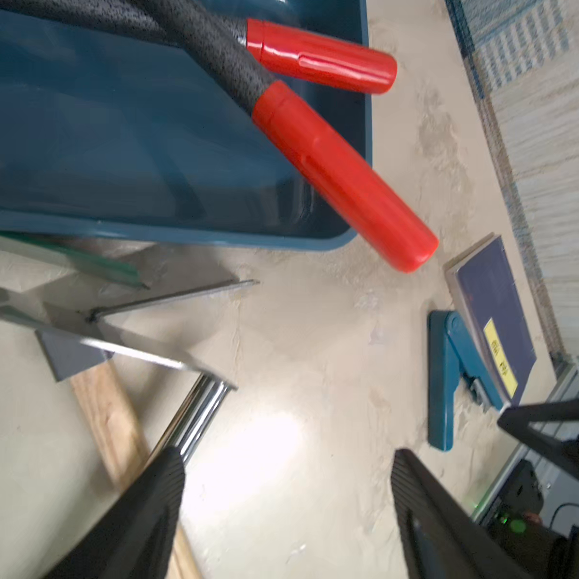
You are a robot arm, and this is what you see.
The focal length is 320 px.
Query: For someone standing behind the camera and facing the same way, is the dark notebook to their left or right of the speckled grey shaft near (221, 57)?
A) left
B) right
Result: B) right
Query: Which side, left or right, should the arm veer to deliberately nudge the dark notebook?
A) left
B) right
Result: B) right
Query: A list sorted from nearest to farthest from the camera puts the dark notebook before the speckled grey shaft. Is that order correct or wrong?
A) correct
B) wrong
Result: B) wrong
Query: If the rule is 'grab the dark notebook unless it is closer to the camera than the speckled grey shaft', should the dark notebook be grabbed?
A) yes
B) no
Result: A) yes
